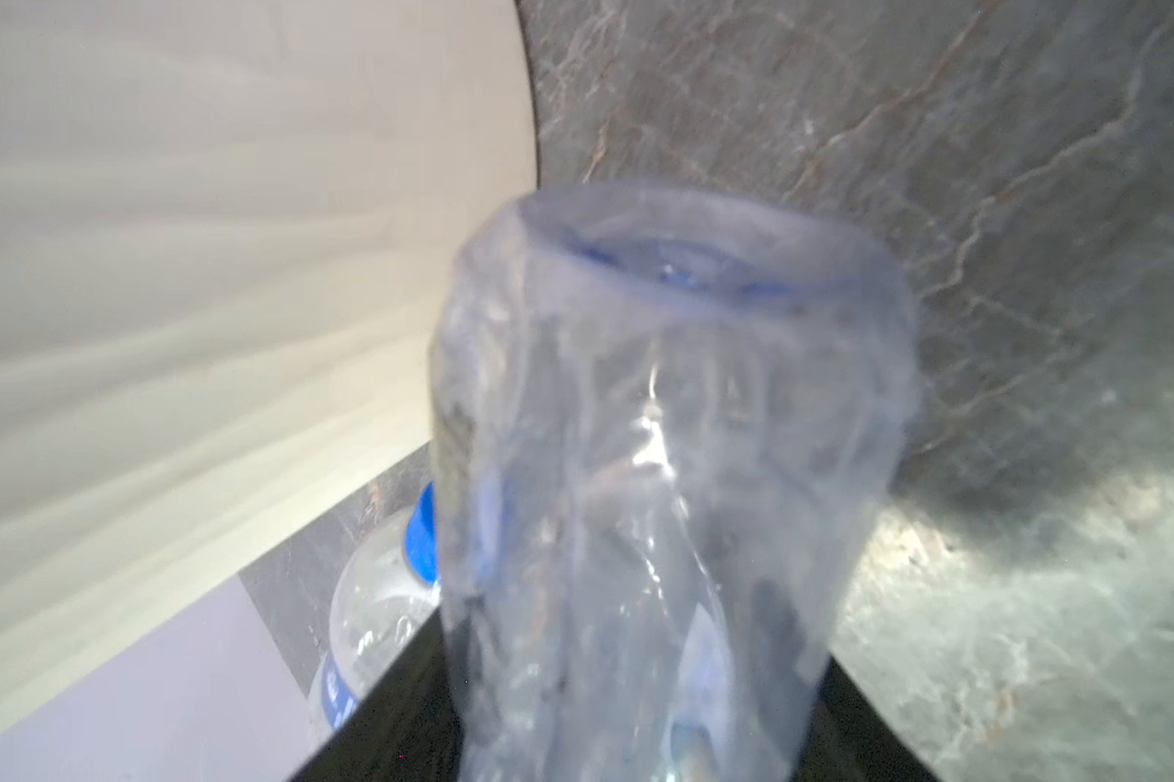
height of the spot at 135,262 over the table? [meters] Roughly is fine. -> Its height is 0.08 metres.
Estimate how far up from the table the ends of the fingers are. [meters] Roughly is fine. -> The tips are 0.04 metres up.
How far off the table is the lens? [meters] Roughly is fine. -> It's 0.10 metres up.
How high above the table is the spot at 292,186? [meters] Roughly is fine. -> Its height is 0.06 metres.
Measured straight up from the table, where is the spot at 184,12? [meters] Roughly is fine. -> It's 0.07 metres up.
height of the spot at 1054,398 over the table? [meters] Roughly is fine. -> Its height is 0.00 metres.
